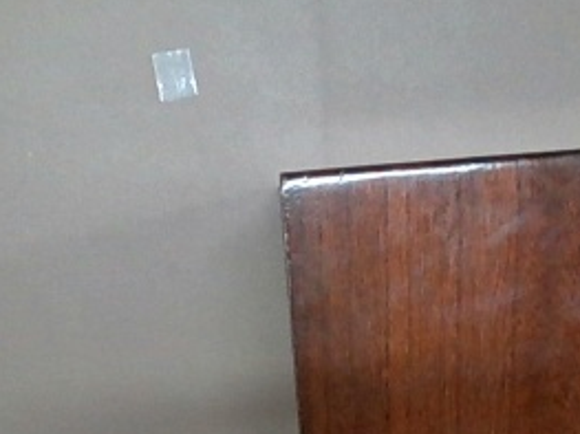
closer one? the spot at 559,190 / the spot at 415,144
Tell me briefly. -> The spot at 559,190, I think.
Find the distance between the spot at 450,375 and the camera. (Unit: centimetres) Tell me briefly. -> Around 35.3 centimeters.
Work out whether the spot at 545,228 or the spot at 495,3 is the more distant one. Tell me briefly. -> Farther: the spot at 495,3
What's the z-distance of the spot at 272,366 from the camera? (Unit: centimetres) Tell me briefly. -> It's 56.0 centimeters away.
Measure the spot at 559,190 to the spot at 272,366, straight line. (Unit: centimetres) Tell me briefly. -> 26.3 centimeters or so.
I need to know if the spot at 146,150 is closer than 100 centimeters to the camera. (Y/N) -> Y
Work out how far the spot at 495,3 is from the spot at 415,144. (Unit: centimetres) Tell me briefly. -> roughly 10.0 centimeters
